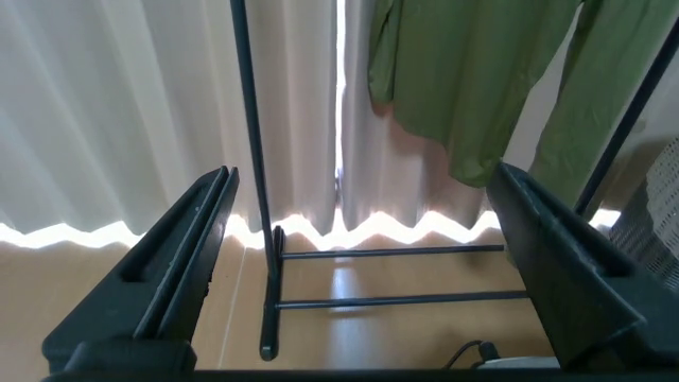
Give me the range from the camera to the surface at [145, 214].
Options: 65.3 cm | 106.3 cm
106.3 cm
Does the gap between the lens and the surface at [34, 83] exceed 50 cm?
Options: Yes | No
Yes
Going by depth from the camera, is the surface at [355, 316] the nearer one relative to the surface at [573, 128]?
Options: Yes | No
No
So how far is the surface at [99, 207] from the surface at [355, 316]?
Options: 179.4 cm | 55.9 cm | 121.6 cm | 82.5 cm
82.5 cm
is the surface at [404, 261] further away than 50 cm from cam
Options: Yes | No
Yes
